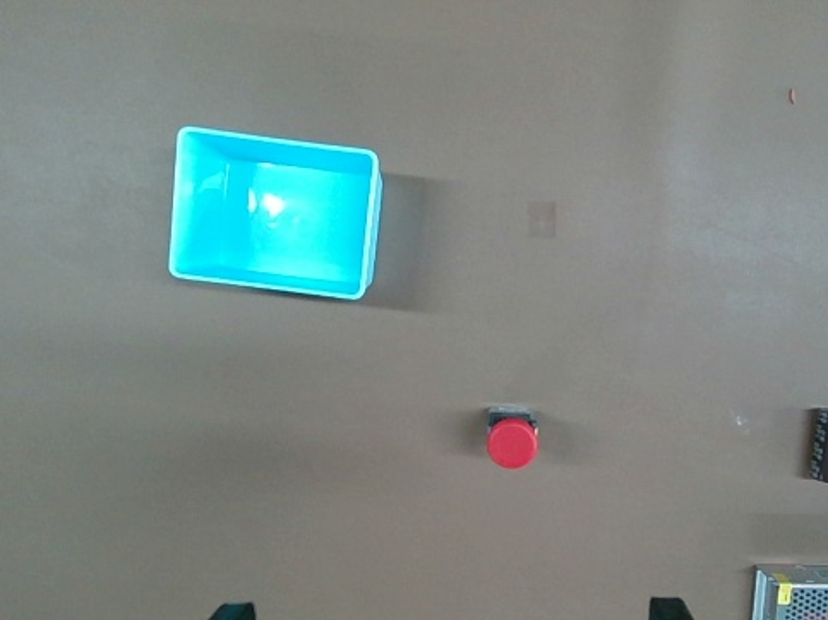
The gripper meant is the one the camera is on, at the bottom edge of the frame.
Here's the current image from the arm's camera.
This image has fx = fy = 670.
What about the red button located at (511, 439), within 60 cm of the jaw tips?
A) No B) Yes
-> B) Yes
